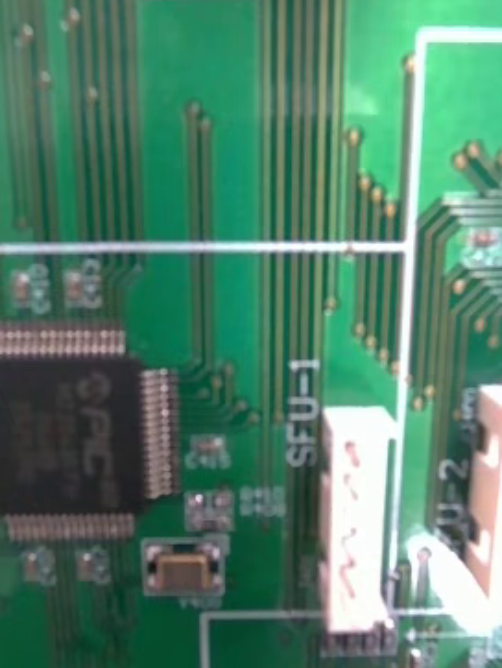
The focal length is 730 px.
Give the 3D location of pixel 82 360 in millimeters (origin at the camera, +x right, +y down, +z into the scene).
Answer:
(-10, 2, 43)

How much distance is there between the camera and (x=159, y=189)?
4.2 cm

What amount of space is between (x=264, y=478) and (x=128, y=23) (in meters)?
0.027

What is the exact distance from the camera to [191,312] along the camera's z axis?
43mm

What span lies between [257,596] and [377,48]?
3.3 cm

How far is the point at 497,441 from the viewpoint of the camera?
0.141 ft

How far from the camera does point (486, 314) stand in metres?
0.043

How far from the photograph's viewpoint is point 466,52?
41mm

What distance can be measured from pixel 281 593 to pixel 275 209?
0.024 m

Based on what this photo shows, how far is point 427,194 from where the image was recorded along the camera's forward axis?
0.042 m

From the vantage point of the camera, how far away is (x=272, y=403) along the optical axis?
0.044 metres

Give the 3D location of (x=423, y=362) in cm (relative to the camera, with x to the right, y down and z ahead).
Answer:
(1.0, 0.2, 4.4)

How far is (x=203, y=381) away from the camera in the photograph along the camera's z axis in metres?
0.044

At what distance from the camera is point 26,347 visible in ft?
0.142

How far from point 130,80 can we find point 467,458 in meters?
0.030

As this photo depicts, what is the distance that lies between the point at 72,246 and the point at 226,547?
0.021 m

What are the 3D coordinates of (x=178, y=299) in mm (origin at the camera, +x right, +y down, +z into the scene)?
(-4, -2, 43)
